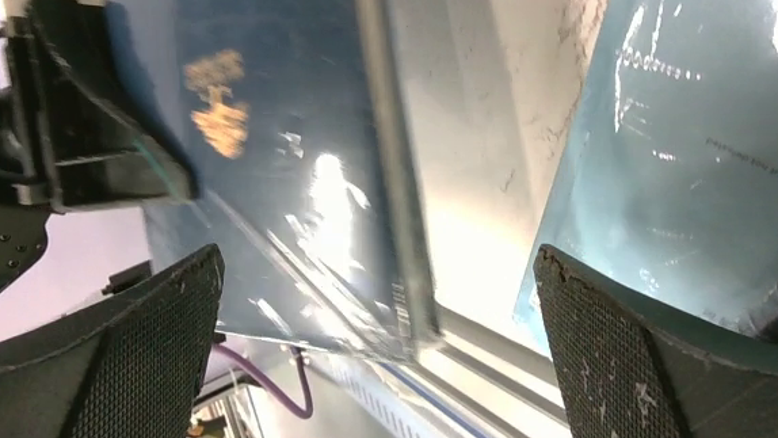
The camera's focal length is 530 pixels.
If the camera photo were rotated 180 degrees, which side of the navy book at 266,84 would the teal book at 712,98 appear on: left or right?
=> Left
Scanning the photo from its right edge to its left, does the centre come after or before the teal book at 712,98?
=> After
